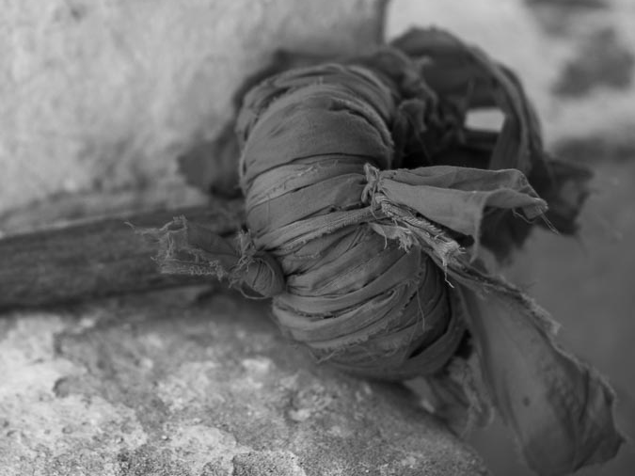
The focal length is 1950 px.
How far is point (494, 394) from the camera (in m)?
0.527
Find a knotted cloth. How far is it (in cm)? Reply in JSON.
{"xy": [404, 236], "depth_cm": 50.0}
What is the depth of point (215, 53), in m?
0.592
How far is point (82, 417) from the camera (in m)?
0.535
